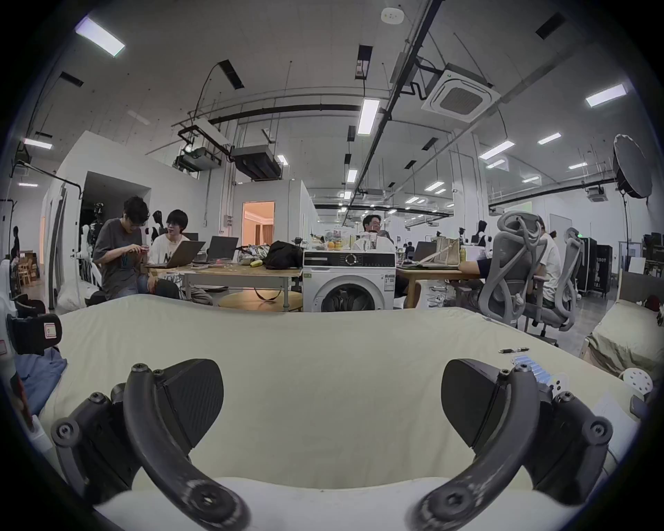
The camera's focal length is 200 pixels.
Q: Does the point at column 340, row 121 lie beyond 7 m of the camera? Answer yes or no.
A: no
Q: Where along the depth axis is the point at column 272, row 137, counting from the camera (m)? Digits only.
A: 5.703
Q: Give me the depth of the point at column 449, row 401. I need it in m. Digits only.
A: 0.077
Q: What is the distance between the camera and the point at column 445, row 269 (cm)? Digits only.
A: 120.2
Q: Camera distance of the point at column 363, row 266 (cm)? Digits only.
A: 119.1
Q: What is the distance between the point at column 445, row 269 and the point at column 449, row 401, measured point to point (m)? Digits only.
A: 1.335
